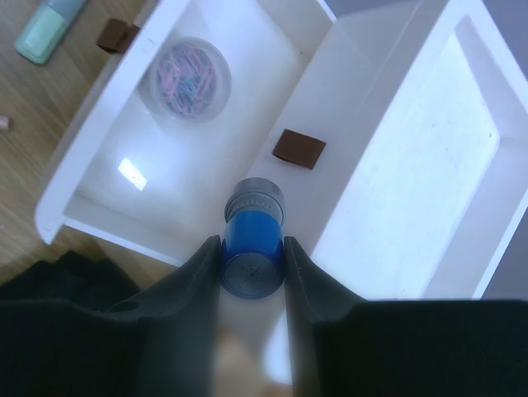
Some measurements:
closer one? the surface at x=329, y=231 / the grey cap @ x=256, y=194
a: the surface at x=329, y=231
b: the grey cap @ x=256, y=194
b
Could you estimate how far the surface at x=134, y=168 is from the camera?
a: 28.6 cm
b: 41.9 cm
a
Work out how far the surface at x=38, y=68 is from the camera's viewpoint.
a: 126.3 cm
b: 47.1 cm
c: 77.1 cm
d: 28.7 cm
d
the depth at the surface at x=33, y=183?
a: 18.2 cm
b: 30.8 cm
b
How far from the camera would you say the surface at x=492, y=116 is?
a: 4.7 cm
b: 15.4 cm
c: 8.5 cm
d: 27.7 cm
d
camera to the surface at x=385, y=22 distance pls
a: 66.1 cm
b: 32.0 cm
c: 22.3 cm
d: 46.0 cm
c
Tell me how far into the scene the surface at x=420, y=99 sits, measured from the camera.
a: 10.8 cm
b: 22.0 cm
b
